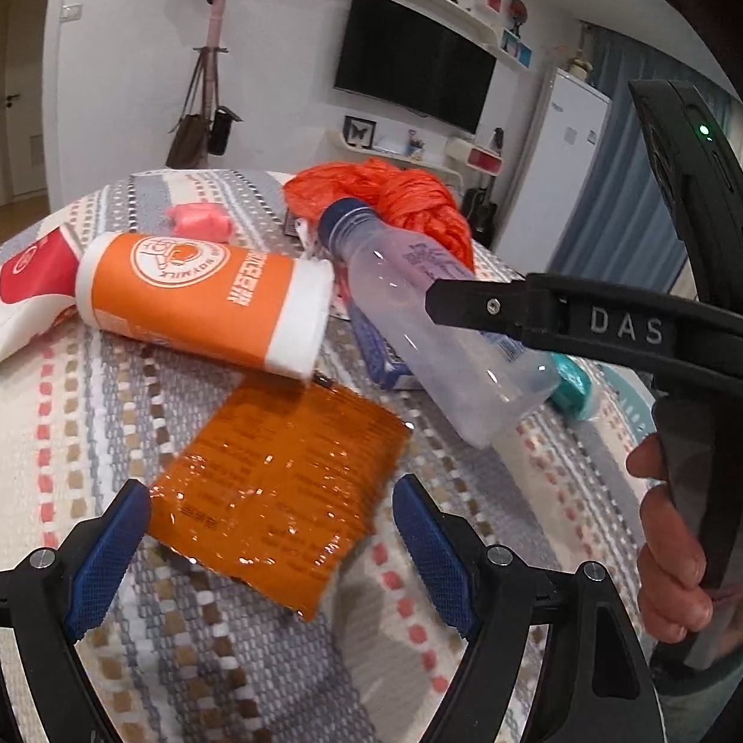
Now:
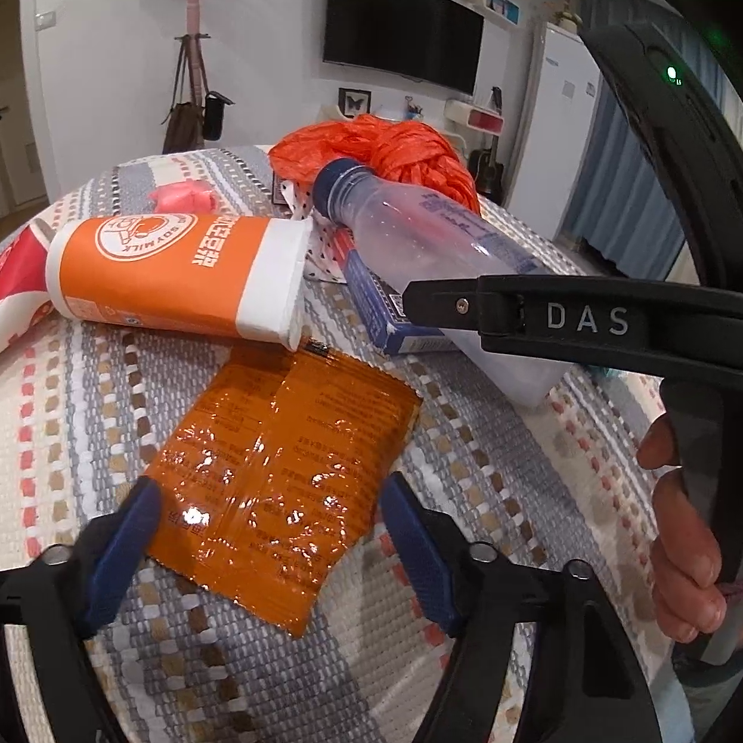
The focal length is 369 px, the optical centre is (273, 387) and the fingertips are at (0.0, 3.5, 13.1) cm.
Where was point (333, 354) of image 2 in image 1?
[336, 387]
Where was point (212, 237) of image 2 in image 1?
[245, 276]
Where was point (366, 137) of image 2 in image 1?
[375, 181]
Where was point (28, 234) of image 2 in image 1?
[57, 238]
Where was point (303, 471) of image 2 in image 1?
[309, 480]
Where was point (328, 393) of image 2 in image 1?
[335, 421]
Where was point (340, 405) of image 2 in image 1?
[342, 428]
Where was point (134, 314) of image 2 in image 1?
[165, 337]
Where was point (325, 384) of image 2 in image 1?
[329, 409]
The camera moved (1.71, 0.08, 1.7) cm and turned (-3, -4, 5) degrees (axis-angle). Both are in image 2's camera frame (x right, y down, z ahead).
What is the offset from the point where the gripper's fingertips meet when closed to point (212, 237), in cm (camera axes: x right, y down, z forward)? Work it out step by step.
In image 1: (245, 276)
Lens distortion: small
Corrected for the turn = (245, 276) rotated by (3, 4, -5) degrees = (260, 257)
Parallax in x = 260 - 212 = 48 px
Pixels from centre = 260 - 273 = -13 px
Depth = (focal length * move right - pixels from centre * move ahead) / parallax = (369 * 1.71 - (-13) * 1.7) / 48 = (630.99 - (-22.1)) / 48 = 653.09 / 48 = 13.6 cm
Right of the camera ≈ -2.4 cm
Down from the camera ≈ -5.9 cm
From the fingertips = (right, down, depth) - fingertips = (-2.4, -5.9, 13.6) - (0.0, 3.5, 13.1) = (-2.4, -9.4, 0.5) cm
Between the fingers? no
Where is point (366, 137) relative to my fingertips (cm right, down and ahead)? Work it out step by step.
In image 1: (375, 181)
Lens distortion: too large to triangulate
Estimated depth ≈ 20.2 cm
Right of the camera ≈ 6.3 cm
Down from the camera ≈ -16.9 cm
From the fingertips = (right, down, depth) - fingertips = (6.3, -16.9, 20.2) - (0.0, 3.5, 13.1) = (6.3, -20.4, 7.1) cm
Between the fingers? no
